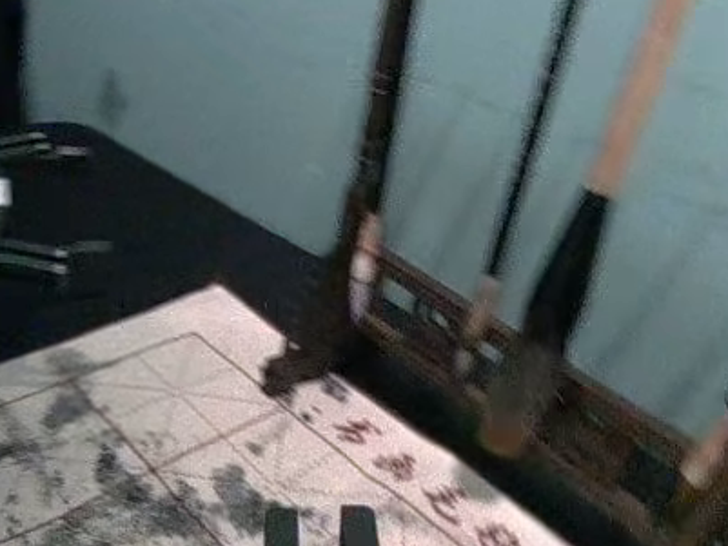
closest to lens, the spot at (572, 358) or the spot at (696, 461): The spot at (696, 461)
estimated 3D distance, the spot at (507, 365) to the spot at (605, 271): 15.9 centimeters
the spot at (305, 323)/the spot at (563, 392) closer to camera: The spot at (563, 392)
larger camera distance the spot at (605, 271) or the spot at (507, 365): The spot at (605, 271)
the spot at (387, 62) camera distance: 36.9 centimeters
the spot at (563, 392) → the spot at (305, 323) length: 16.7 centimeters
